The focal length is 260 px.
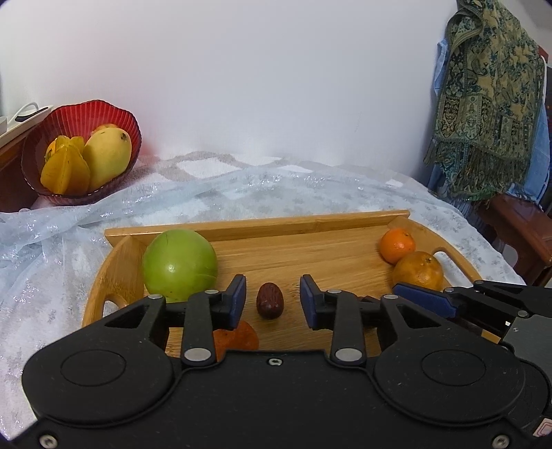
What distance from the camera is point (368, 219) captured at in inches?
12.35

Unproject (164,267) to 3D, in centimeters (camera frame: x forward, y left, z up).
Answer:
(16.0, 7.4, -3.3)

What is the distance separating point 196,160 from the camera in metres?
0.47

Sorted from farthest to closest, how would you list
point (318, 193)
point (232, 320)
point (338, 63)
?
point (338, 63), point (318, 193), point (232, 320)

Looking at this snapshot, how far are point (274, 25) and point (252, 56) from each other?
8.2cm

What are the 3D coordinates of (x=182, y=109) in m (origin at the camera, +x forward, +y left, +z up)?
(0.466, 0.186, 0.219)

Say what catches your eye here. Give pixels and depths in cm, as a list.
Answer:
- yellow mango (107, 156): 29.5 cm
- starfruit (65, 169): 24.7 cm

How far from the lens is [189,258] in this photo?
167 mm

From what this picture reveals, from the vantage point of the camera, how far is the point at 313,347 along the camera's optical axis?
0.586 feet

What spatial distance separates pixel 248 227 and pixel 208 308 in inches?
7.00

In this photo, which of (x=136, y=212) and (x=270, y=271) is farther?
(x=136, y=212)

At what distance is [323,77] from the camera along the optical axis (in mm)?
489

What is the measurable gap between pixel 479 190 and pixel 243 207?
2.167 feet

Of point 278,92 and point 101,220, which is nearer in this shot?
point 101,220

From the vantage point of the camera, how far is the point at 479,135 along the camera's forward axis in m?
0.46

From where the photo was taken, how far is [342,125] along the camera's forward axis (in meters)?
0.56

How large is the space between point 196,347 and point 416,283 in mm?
205

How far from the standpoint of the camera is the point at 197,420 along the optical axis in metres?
0.04
